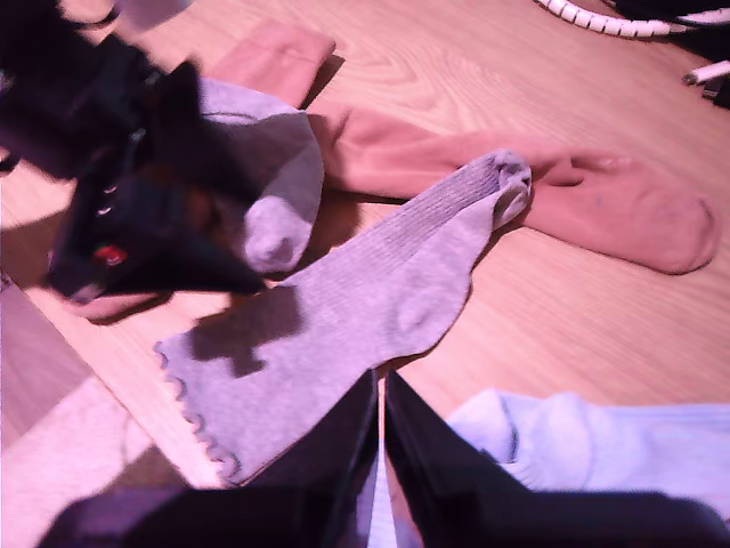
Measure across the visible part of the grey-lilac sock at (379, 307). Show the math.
Real span ≈ 18.5 cm
Opposite edges: (188, 419), (484, 247)
Span in pixels = √((484 − 188)² + (419 − 247)²) = 342 px
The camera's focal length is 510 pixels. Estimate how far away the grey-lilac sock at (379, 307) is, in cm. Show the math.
Distance from the camera = focal length × real span / span in pixels = 510 × 18.5 / 342 = 27.6 cm
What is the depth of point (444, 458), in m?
0.087
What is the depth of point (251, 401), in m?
0.275
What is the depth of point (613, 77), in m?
0.377
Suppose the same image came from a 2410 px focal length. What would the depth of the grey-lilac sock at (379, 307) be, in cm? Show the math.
Distance from the camera = focal length × real span / span in pixels = 2410 × 18.5 / 342 = 130.4 cm
